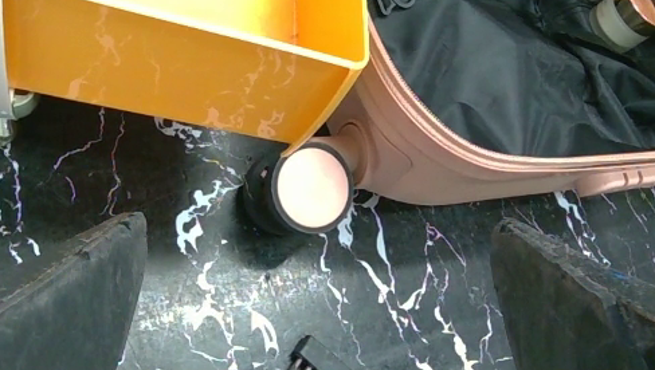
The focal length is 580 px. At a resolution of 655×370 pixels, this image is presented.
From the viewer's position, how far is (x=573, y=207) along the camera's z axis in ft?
1.66

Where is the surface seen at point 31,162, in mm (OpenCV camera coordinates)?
(-168, -13, 327)

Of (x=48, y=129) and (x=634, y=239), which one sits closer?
(x=48, y=129)

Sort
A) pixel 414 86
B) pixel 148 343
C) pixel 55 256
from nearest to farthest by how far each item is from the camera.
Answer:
pixel 55 256 → pixel 148 343 → pixel 414 86

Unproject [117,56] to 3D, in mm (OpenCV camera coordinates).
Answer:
(-79, -48, 215)

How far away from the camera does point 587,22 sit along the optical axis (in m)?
0.57

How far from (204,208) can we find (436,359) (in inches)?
7.16

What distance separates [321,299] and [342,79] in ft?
0.60

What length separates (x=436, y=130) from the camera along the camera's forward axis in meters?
0.31

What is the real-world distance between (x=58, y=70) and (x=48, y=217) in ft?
0.41

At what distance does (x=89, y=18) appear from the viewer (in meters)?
0.20

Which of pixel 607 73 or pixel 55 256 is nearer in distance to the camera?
pixel 55 256

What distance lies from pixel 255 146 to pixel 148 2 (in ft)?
0.44

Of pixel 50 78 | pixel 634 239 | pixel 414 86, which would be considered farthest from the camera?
pixel 634 239

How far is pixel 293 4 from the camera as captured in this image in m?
0.32

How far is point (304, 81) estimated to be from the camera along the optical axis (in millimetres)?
232

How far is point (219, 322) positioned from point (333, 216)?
9.0 cm

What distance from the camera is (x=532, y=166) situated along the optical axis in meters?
0.33

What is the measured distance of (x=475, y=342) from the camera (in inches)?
16.04

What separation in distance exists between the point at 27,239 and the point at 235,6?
0.17 metres

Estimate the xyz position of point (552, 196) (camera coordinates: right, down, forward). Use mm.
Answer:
(193, 9, 499)

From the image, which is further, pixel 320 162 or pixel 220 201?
pixel 220 201

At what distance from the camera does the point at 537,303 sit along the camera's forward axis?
0.12m
